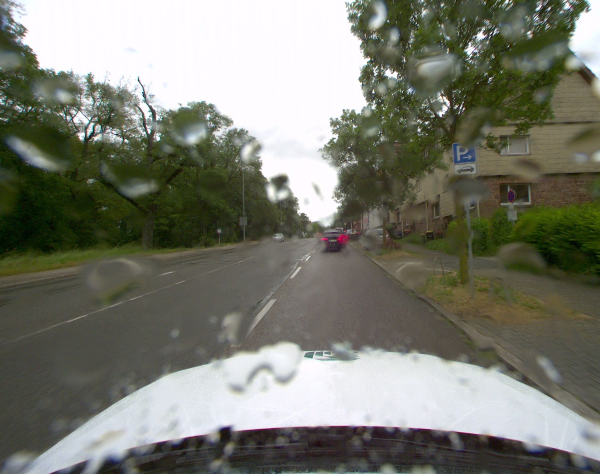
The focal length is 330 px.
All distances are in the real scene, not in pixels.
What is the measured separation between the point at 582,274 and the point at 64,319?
11187 millimetres

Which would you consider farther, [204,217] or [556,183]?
[204,217]

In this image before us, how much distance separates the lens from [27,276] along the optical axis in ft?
47.2

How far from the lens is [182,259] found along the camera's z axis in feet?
67.8

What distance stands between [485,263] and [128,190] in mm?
27780

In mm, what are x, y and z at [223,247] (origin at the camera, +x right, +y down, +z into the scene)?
(-8352, 1090, 37764)

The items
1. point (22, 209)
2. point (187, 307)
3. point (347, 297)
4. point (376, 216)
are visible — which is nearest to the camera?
point (187, 307)

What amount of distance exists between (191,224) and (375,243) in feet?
111

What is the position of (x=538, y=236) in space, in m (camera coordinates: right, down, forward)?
(6.74, -0.02, 8.75)

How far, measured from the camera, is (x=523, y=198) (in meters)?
20.4

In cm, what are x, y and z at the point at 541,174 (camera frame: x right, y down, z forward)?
(1318, -338, 1679)

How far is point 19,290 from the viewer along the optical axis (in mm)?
10871

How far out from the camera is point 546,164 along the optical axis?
54.6 feet

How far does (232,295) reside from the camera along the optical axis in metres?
7.85

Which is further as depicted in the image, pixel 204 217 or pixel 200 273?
pixel 204 217

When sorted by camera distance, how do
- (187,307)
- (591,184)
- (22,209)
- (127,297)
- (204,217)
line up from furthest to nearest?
(204,217), (22,209), (591,184), (127,297), (187,307)

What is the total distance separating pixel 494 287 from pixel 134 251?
91.9 ft

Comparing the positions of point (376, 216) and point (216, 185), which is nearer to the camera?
point (216, 185)

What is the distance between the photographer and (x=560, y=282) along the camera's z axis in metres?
7.15

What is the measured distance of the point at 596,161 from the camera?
54.0 feet

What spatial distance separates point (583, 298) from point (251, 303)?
629cm

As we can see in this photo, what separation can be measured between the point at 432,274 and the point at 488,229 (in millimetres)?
7593

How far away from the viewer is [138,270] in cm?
1552
